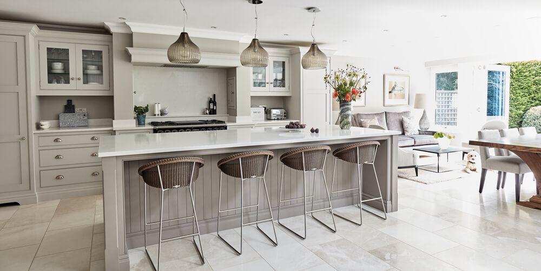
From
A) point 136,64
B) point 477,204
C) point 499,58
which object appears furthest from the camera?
point 499,58

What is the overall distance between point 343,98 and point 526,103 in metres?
6.55

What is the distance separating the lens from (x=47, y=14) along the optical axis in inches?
165

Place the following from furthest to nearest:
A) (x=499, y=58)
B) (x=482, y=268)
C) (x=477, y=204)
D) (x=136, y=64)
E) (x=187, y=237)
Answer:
(x=499, y=58), (x=136, y=64), (x=477, y=204), (x=187, y=237), (x=482, y=268)

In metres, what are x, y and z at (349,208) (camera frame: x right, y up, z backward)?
(0.91, -0.84, -3.93)

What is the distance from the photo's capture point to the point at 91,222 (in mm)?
3613

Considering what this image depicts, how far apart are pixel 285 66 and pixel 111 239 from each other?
448cm

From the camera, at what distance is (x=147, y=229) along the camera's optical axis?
2979 mm

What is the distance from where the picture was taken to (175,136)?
328 centimetres

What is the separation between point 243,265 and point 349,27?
380cm

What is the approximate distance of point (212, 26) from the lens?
16.0ft

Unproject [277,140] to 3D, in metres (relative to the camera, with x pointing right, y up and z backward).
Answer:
(0.07, -0.04, -3.09)

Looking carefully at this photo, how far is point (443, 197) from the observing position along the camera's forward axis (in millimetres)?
4359

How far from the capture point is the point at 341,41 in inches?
243

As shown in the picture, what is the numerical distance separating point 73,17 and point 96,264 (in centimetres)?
320

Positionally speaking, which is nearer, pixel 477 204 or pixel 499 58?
pixel 477 204

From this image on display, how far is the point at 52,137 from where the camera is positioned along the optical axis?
4449 mm

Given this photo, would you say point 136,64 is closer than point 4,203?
No

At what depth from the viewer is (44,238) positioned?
10.5 feet

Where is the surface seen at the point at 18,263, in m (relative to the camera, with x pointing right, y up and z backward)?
(-2.00, -1.01, -2.71)

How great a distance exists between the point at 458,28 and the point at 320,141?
11.0ft

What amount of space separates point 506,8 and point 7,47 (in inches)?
235

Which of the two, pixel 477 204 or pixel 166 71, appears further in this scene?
pixel 166 71
